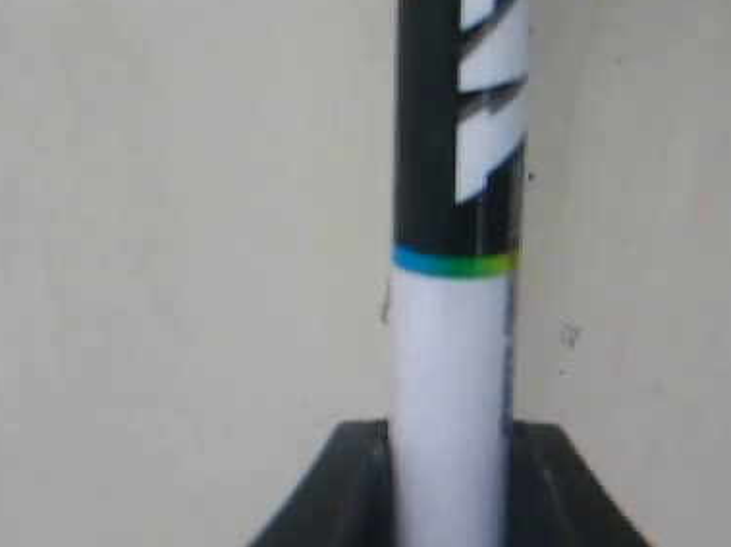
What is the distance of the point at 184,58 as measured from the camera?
0.16 metres

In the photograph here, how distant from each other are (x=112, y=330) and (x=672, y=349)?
0.11 m

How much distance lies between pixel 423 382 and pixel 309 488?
0.02 metres

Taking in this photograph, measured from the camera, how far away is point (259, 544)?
0.291 feet

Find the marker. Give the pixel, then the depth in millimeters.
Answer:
[458, 303], 99 millimeters

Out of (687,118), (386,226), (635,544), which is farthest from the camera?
(386,226)

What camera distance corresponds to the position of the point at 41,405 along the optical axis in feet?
0.69

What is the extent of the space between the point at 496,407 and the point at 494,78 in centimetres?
3.5

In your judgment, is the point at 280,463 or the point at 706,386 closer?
the point at 706,386

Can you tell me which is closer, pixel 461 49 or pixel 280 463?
pixel 461 49

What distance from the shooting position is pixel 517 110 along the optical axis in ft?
0.32

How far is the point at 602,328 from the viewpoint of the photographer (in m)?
0.16

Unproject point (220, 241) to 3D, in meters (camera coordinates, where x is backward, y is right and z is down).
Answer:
(-0.176, -0.026, -0.006)

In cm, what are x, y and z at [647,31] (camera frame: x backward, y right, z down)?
(-13.6, 4.1, -3.6)

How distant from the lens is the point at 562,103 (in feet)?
0.47

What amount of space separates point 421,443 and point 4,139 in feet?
0.38

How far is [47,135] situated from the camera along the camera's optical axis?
0.582ft

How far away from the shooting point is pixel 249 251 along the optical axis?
0.18 metres
